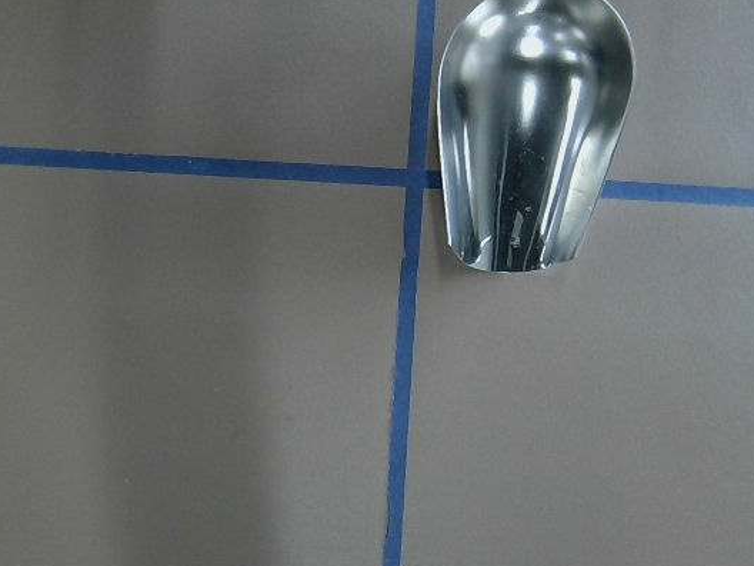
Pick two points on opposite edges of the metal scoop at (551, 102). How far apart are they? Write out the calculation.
Physical span ≈ 9.4 cm
Edges: (438, 80), (624, 117)
Span in the image = √((624 - 438)² + (117 - 80)²) = 190 px
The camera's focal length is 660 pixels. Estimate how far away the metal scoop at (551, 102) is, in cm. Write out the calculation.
Depth = focal length · physical span / span in the image = 660 · 9.4 / 190 = 32.7 cm
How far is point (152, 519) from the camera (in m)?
0.371
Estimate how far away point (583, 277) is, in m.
0.368
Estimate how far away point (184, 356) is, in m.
0.370
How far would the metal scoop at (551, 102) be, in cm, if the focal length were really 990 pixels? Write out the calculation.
Depth = focal length · physical span / span in the image = 990 · 9.4 / 190 = 49.0 cm
